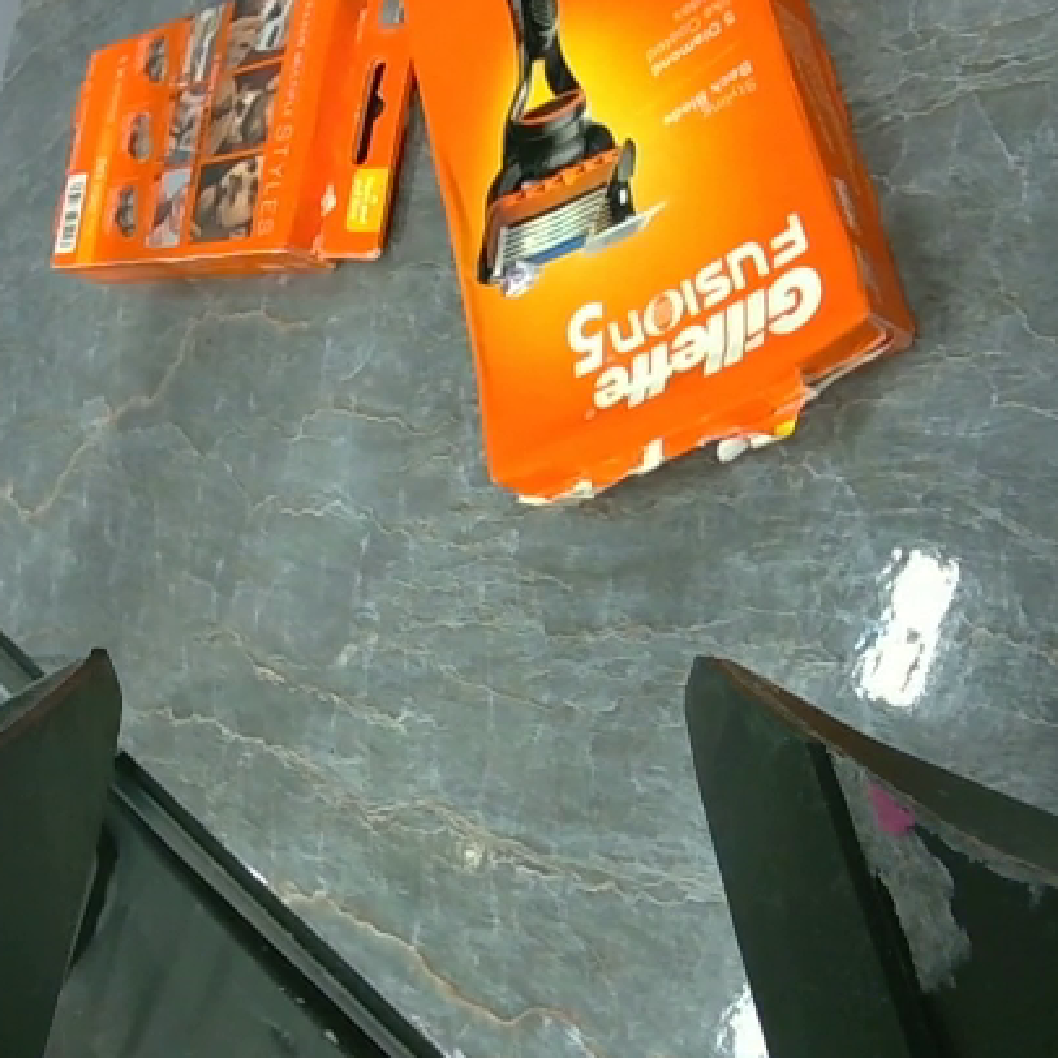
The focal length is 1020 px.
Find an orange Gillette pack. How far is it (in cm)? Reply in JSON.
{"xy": [665, 225], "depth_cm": 23.6}
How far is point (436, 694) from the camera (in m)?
0.298
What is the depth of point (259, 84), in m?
0.356
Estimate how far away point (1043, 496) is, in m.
0.196
